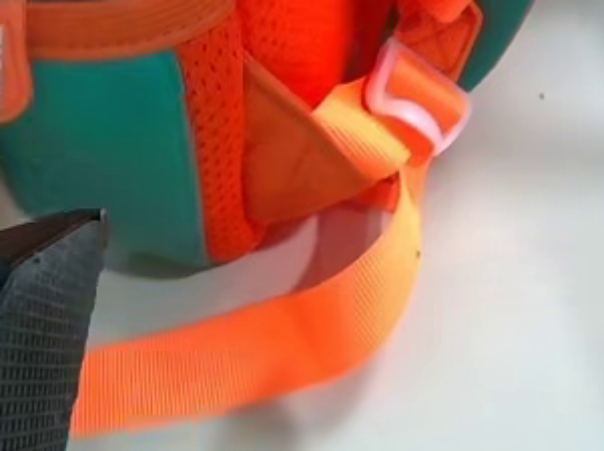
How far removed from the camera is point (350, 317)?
0.678ft

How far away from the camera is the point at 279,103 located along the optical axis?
7.10 inches

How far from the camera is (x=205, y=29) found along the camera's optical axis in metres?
0.157

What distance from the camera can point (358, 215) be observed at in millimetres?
246

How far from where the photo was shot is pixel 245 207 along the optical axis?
207mm

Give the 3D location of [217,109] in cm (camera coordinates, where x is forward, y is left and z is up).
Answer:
(17.3, 1.8, 2.6)

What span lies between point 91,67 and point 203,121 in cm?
2.7

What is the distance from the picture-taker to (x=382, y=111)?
0.664 feet

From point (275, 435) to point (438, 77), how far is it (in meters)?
0.103

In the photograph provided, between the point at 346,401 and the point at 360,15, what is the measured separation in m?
0.106

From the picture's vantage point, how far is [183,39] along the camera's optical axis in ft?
0.513

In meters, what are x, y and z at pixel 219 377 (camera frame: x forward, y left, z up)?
(0.198, 0.020, -0.038)

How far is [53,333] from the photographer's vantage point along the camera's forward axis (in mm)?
85

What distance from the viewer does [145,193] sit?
0.194 meters

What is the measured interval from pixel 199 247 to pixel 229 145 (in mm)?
40

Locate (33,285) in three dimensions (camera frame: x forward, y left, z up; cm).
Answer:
(8.0, 2.7, -0.6)
